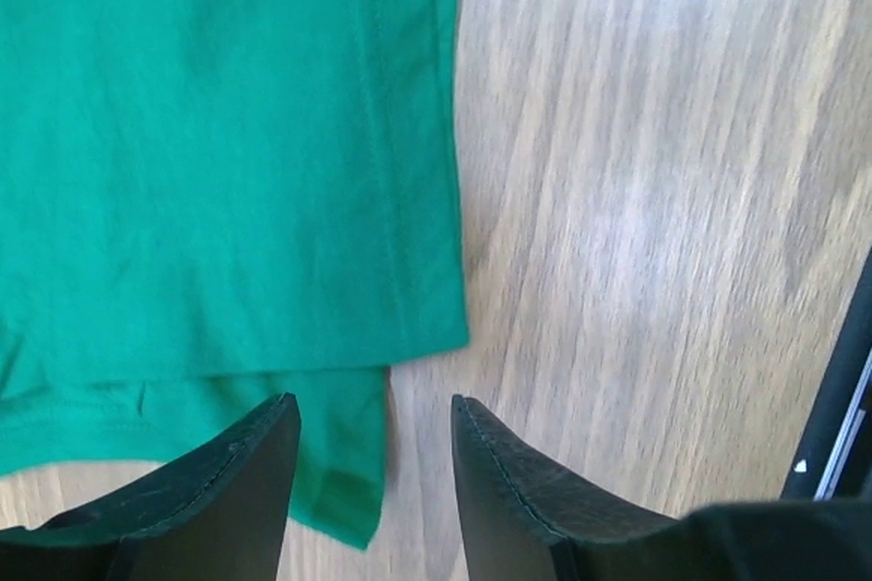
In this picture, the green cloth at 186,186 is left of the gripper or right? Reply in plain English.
Aligning the TCP with the green cloth at 186,186 requires a shift to the left.
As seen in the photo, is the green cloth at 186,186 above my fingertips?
Yes.
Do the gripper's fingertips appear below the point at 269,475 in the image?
No.
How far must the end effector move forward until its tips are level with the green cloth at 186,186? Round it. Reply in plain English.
The along-axis distance from the fingertips to the green cloth at 186,186 works out to 0.07 m.
